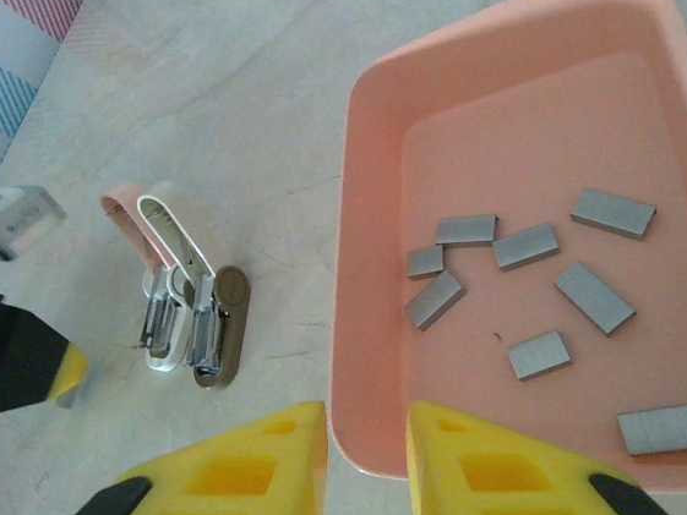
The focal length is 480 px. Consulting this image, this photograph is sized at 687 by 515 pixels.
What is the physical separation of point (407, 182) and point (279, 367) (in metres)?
0.114

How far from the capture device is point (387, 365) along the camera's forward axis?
0.653 ft

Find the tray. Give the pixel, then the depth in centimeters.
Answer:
(345, 256), 19.5 centimeters

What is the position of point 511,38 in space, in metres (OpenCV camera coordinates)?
(0.073, -0.095, 0.203)

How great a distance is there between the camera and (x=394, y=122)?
0.245 m

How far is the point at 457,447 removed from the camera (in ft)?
0.233

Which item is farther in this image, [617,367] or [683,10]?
[683,10]

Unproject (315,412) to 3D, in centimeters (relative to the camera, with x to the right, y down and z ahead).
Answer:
(-0.5, 2.7, 8.4)

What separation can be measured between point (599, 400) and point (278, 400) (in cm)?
14.4

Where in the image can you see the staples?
[595,296]

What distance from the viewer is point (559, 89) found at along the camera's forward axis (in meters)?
0.212

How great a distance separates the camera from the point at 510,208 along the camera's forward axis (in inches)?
8.06

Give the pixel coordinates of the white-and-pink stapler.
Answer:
(154, 274)

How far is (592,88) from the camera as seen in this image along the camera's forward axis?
0.667ft

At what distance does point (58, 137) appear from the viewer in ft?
1.811

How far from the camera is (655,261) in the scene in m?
0.166

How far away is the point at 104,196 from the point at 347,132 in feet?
0.491

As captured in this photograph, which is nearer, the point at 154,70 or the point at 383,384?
the point at 383,384

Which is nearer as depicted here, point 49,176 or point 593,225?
point 593,225
